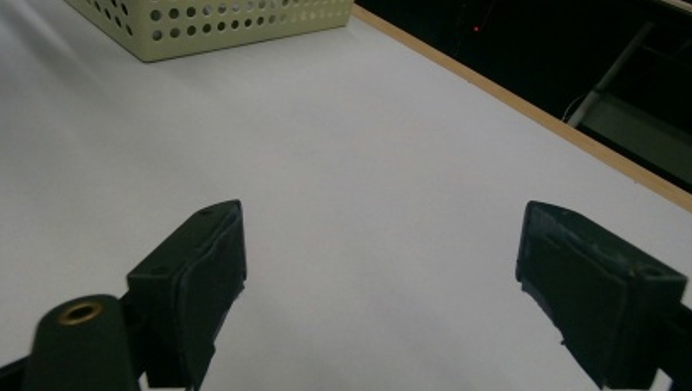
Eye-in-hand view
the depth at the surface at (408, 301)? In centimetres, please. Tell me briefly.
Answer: In camera coordinates, the surface at (408, 301) has a depth of 19.7 centimetres.
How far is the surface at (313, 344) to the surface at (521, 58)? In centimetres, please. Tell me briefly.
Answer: Going straight from the surface at (313, 344) to the surface at (521, 58) covers 191.0 centimetres.
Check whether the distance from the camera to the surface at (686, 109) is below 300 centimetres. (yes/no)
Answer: yes
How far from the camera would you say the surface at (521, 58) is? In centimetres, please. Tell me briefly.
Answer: Seen from the camera, the surface at (521, 58) lies at a depth of 172.7 centimetres.
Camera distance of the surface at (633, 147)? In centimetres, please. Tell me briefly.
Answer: The surface at (633, 147) appears at a camera distance of 148.8 centimetres.
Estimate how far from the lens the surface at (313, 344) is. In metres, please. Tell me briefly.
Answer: In this image, the depth of the surface at (313, 344) is roughly 0.168 metres.
